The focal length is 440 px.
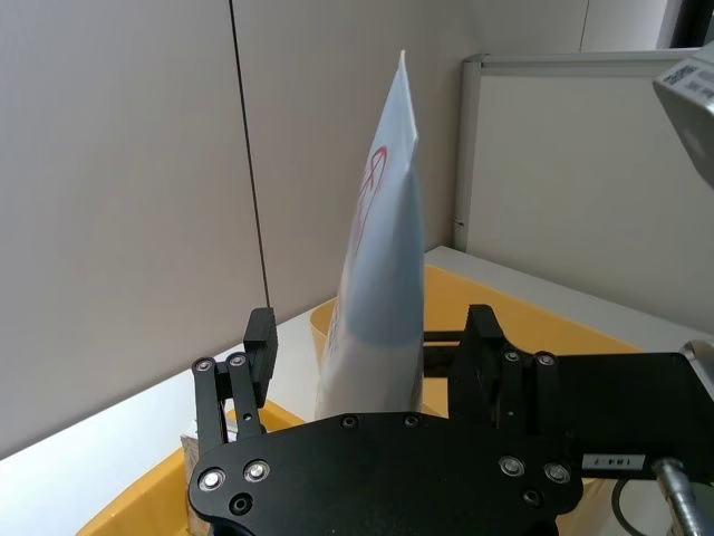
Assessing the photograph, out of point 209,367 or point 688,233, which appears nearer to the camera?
point 209,367

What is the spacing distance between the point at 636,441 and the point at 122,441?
0.497m

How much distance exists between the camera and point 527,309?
1.591 feet

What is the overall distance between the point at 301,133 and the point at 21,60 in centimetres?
31.9

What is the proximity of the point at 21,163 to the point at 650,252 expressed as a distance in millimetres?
833

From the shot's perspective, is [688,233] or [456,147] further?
[456,147]

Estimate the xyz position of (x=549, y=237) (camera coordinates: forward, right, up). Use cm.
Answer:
(80.7, 35.7, 5.9)

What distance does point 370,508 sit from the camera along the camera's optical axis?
0.114 metres

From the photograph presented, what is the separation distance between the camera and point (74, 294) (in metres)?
0.456

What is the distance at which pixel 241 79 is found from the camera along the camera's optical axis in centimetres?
51.5

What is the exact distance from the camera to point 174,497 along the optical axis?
0.356m

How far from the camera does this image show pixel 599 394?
0.163 meters

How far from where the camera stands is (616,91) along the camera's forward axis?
656mm

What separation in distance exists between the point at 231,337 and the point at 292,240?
169 millimetres

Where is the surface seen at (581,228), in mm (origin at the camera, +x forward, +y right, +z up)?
(760, 393, 71)

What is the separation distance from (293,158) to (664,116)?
0.532 meters

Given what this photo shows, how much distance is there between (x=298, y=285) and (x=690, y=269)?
607 mm

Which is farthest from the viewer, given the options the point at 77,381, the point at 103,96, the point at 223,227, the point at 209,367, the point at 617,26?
the point at 617,26

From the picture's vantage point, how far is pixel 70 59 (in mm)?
389

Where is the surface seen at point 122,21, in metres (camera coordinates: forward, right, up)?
(0.408, -0.219, 0.232)

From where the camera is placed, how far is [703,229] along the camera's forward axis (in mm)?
637

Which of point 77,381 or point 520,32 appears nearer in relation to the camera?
point 77,381

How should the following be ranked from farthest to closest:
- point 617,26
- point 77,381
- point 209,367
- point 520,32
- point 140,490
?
point 617,26
point 520,32
point 77,381
point 140,490
point 209,367
